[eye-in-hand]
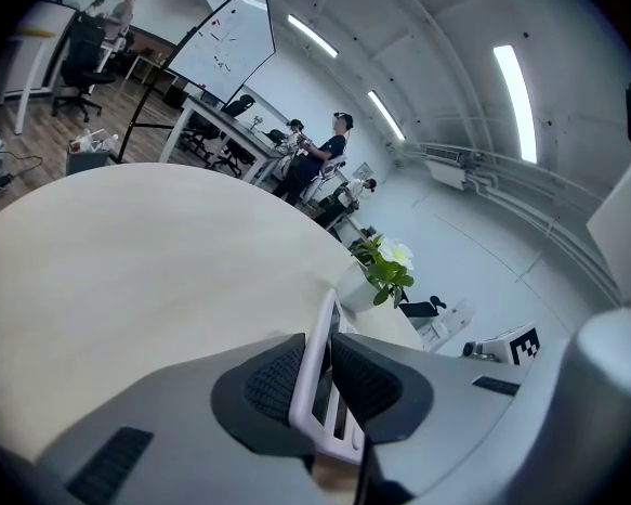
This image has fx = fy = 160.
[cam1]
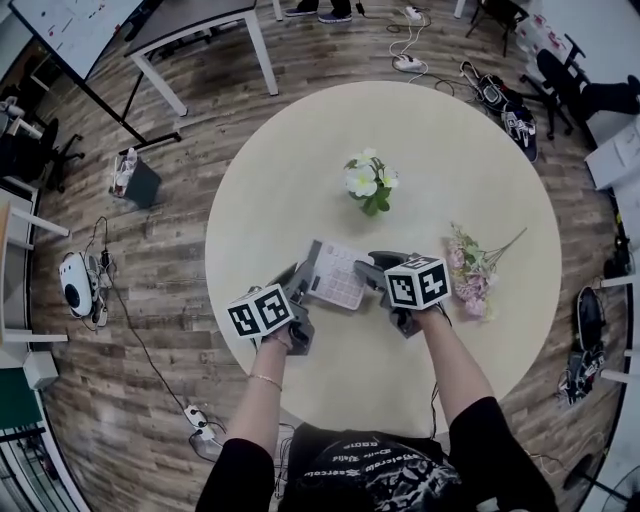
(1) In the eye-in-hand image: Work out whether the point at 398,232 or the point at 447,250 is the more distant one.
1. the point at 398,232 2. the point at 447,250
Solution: 1
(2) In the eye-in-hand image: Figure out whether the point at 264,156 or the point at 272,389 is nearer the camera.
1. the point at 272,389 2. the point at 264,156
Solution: 1
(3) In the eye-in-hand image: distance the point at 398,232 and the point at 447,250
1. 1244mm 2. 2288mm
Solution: 1
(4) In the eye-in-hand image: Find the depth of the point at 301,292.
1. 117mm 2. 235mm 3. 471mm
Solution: 2
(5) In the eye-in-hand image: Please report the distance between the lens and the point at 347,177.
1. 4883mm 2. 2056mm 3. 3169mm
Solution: 1
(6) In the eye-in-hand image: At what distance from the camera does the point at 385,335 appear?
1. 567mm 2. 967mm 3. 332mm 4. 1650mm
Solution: 3
